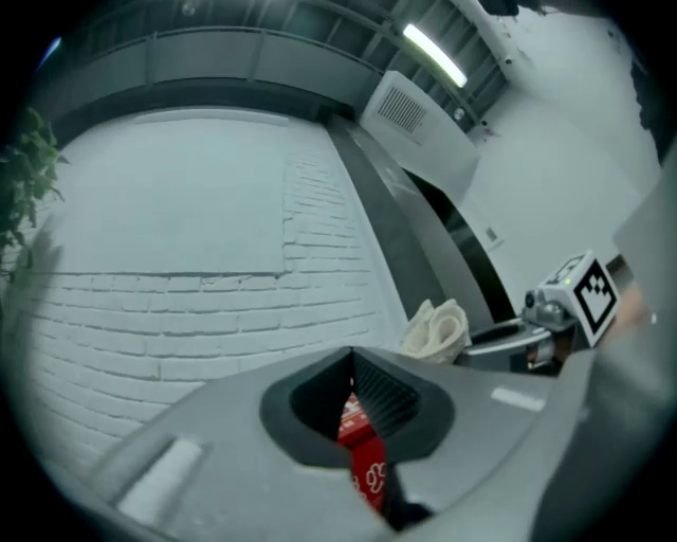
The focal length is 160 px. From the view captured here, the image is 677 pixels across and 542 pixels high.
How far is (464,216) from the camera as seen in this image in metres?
2.403

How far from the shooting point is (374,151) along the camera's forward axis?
1.032m

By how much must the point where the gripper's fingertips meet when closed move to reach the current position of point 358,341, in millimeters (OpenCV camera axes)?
(39, 207, 422)

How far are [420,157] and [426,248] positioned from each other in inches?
87.24

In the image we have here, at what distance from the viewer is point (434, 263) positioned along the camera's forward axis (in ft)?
1.825

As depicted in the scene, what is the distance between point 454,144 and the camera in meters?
1.769

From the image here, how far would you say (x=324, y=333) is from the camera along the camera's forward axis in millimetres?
498

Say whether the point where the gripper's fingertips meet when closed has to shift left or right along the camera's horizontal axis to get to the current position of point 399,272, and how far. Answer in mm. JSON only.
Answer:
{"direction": "right", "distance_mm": 230}

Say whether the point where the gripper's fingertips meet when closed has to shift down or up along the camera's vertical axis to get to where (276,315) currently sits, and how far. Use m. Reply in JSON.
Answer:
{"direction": "down", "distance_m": 0.097}

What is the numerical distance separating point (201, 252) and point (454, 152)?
3.194m

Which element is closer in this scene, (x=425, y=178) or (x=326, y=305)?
(x=326, y=305)

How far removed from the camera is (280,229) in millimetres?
620

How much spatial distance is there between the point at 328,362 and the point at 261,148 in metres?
1.263

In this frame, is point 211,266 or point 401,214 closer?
point 211,266

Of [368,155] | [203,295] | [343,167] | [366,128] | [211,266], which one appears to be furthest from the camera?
[366,128]

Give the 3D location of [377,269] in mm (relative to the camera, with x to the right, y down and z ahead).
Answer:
(152, 8, 735)

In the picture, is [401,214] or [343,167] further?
[343,167]

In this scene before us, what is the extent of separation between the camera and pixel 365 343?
53.8cm

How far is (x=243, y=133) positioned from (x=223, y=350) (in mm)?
1408

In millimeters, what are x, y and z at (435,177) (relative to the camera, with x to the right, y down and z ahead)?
(1549, -1549, 2297)

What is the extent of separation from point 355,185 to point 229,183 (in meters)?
0.739

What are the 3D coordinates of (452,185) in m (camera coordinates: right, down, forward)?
(2.036, -1.555, 2.487)

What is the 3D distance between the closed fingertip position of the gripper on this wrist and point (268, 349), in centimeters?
41.3

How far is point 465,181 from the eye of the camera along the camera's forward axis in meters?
2.371

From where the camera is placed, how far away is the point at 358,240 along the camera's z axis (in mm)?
792

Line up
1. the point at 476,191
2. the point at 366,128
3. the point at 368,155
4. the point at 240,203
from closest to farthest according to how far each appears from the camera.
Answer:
1. the point at 240,203
2. the point at 368,155
3. the point at 366,128
4. the point at 476,191

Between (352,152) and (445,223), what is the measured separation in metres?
2.373
